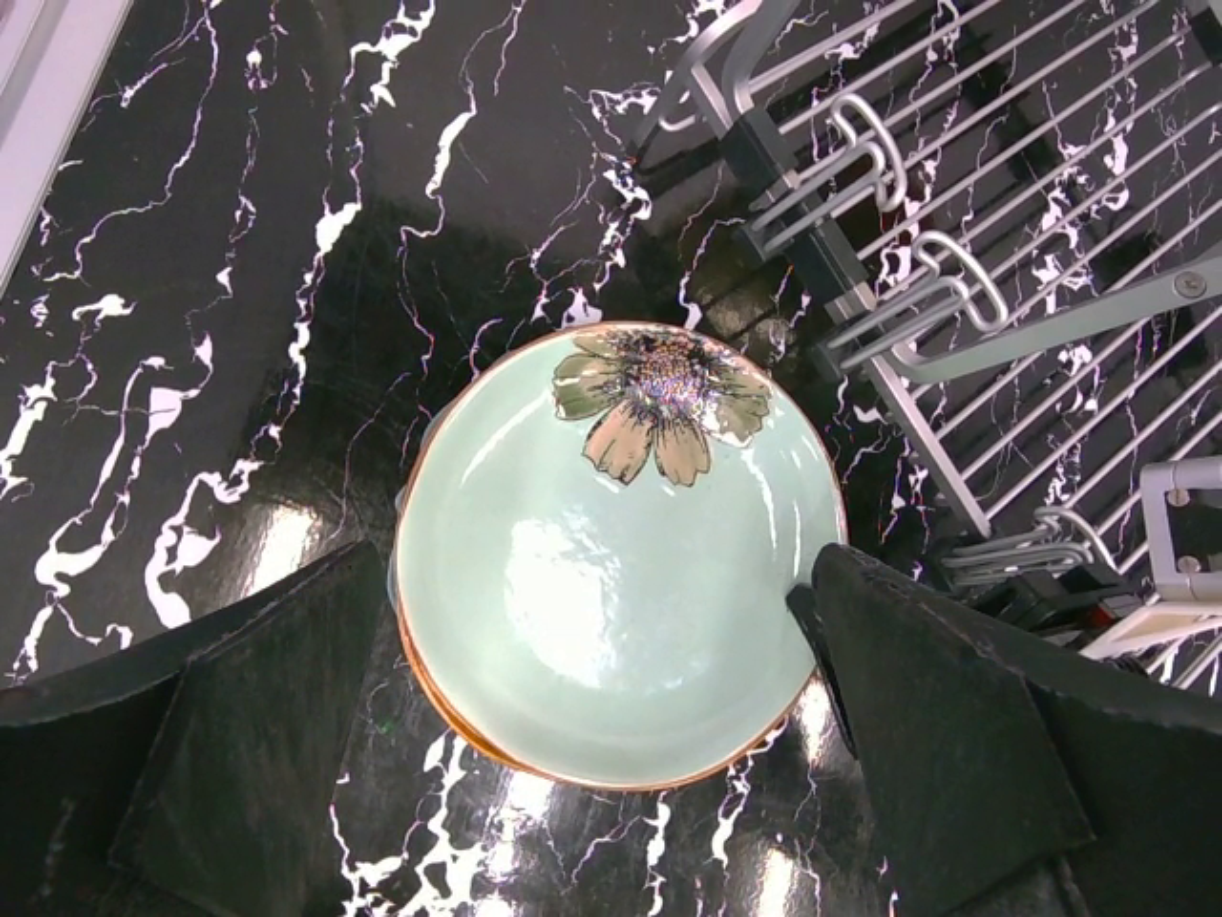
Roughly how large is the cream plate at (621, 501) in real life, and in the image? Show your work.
Physical span ≈ 19.6 cm
Edge pixels: (559, 779), (673, 329)
Span in pixels = √((673 - 559)² + (779 - 329)²) = 464 px
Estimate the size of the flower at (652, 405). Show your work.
Physical span ≈ 9.5 cm
Edge pixels: (556, 400), (766, 412)
Span in pixels = √((766 - 556)² + (412 - 400)²) = 210 px
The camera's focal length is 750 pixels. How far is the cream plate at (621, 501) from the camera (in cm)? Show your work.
Distance = focal length × physical span / span in pixels = 750 × 19.6 / 464 = 31.7 cm
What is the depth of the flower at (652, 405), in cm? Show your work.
Distance = focal length × physical span / span in pixels = 750 × 9.5 / 210 = 33.9 cm
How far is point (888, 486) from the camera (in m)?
0.40
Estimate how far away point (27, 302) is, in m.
0.31
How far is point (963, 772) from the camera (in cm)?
9.0
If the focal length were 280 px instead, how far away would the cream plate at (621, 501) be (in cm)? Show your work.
Distance = focal length × physical span / span in pixels = 280 × 19.6 / 464 = 11.8 cm
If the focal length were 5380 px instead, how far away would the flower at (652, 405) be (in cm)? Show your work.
Distance = focal length × physical span / span in pixels = 5380 × 9.5 / 210 = 243.4 cm
